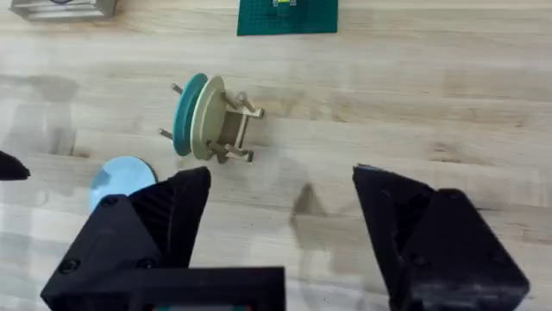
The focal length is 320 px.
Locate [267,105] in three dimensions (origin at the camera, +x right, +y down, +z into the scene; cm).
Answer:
(-1.8, -6.9, 48.5)

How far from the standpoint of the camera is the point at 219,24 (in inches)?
20.81

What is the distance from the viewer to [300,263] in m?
0.433

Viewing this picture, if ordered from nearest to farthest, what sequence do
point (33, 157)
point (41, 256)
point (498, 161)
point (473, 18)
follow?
point (498, 161), point (473, 18), point (41, 256), point (33, 157)

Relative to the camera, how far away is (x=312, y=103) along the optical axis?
47.3cm

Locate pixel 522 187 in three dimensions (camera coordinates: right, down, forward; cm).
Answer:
(30.9, 4.6, 40.2)

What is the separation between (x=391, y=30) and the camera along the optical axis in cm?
47.3

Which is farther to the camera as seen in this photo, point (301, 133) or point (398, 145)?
point (301, 133)

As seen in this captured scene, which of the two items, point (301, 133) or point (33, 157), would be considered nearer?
point (301, 133)

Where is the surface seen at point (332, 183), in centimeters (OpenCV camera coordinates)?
(7.4, 4.6, 44.6)

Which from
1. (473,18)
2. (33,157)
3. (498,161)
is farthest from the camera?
(33,157)

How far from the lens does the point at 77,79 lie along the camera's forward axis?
0.560m

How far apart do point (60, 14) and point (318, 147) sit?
52.9 cm

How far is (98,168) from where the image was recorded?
0.518 m

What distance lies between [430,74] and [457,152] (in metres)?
0.116

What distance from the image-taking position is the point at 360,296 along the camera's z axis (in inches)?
16.19

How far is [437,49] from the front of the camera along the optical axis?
1.493ft

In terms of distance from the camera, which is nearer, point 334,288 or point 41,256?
point 334,288

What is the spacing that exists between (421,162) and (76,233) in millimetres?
535

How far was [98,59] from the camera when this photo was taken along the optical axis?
560 mm

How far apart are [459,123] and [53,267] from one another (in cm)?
64.6

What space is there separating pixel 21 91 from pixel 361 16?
2.013ft

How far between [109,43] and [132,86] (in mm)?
101
